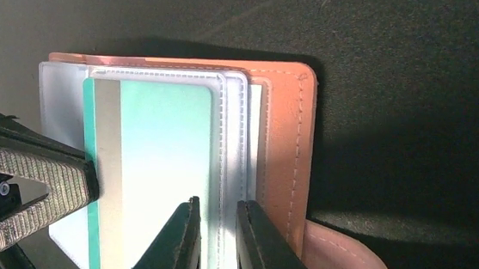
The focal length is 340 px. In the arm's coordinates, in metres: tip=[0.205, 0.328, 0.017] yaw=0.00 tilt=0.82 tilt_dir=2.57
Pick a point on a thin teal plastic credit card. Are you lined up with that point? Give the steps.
Thin teal plastic credit card: at (149, 146)
Spot straight below the gripper: (232, 214)
Offset right in the image ≈ -0.032 m
Offset up in the image ≈ 0.017 m
Image right, in the arm's axes = (cos(yaw), sin(yaw)) = (cos(0.00), sin(0.00)) = (1.000, 0.000)
Image up, in the arm's axes = (-sin(yaw), cos(yaw)) = (0.000, 1.000)
Move = offset right × image right + offset up × image up = -0.032 × (1.000, 0.000) + 0.017 × (0.000, 1.000) = (-0.032, 0.017) m
Target = tip + move = (0.205, 0.328) + (-0.032, 0.017) = (0.173, 0.345) m
Length of the move = √((-0.032)² + 0.017²) = 0.036 m
Lined up (within 0.02 m)? 0.036 ≥ 0.02, so no
